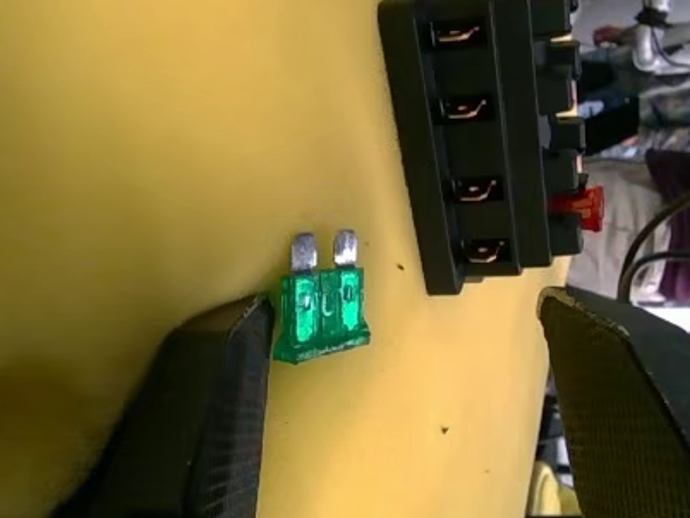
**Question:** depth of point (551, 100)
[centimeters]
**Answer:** Approximately 15.4 centimetres.

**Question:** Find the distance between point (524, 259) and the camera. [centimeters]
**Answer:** It's roughly 17.7 centimetres from the lens.

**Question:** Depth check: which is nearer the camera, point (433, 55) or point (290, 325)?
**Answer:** Point (290, 325) is the nearer one.

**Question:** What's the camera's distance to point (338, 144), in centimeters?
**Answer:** The depth is 12.8 centimetres.

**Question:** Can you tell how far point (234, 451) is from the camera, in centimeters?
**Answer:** Depth: 7.3 centimetres.

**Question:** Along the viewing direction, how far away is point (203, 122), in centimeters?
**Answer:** That's 9.1 centimetres.

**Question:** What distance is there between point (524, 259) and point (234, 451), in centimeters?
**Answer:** 12.2 centimetres

